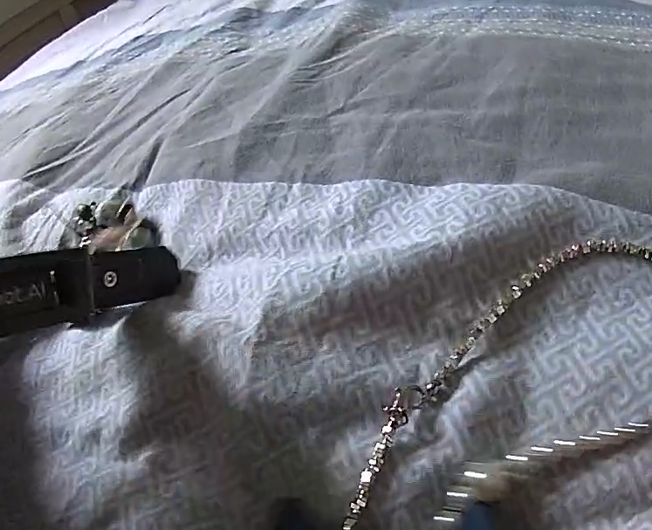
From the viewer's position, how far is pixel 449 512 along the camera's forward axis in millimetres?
101

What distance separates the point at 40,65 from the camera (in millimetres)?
680

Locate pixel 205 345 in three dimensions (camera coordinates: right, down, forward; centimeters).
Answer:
(-3.4, 2.2, 14.9)

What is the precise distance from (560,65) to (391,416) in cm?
19.9

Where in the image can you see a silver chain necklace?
(560, 451)

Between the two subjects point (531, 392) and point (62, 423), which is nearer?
point (531, 392)

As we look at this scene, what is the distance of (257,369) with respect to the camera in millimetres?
137

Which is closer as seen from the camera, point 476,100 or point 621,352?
point 621,352

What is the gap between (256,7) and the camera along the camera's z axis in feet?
1.551

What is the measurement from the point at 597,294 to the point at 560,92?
0.119 m

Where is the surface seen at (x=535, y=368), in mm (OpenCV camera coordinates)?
(50, 24, 119)

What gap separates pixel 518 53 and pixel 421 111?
0.079m

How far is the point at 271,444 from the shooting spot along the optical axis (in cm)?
12.1

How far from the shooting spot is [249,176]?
212 mm

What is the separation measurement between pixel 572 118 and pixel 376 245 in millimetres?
103

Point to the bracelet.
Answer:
(114, 223)

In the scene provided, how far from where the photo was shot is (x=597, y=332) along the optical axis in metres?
0.122

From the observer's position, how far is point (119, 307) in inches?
6.89

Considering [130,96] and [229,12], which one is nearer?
[130,96]
